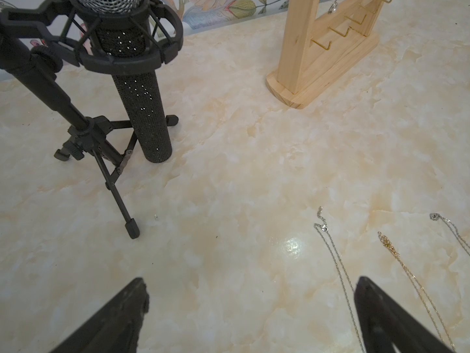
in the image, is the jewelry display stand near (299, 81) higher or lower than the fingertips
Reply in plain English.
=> The jewelry display stand near (299, 81) is higher in the image.
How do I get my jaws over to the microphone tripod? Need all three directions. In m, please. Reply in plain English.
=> About 0.173 metres to the left, 0.072 metres up and 0.121 metres forward.
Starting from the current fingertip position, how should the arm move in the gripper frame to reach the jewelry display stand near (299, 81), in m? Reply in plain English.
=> Head 0.074 metres to the right, 0.045 metres up and 0.297 metres forward.
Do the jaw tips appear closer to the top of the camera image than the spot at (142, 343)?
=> Yes.
